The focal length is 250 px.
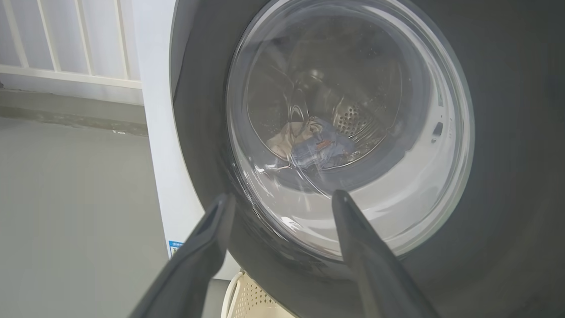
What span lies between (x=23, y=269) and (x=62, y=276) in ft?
0.32

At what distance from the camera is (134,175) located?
88.8cm

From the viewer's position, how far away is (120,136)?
42.86 inches

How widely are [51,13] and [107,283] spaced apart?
39.14 inches

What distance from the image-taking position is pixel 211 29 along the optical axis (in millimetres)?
291

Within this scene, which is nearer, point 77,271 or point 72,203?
point 77,271

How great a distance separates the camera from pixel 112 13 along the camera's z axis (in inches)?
34.04

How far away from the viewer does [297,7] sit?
30.9cm

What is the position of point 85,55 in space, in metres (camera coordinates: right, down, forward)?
(-0.775, -0.408, 0.943)

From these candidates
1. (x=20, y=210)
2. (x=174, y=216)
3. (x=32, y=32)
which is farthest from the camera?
(x=32, y=32)

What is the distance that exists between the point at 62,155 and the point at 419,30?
120.3cm

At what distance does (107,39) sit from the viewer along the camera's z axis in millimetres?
911

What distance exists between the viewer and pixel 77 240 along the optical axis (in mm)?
644

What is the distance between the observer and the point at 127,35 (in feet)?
2.92

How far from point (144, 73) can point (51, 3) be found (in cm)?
92.8

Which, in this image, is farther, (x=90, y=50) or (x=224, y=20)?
(x=90, y=50)

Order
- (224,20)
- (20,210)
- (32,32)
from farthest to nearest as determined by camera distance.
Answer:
(32,32), (20,210), (224,20)

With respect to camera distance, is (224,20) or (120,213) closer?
(224,20)

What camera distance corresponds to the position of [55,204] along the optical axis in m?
0.73

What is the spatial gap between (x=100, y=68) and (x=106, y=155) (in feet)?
1.16

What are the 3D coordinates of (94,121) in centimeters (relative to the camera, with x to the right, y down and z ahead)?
(-81.1, -16.3, 105.2)

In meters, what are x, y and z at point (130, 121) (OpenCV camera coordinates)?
(-0.656, -0.162, 1.058)

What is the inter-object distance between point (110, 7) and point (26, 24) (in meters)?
0.36
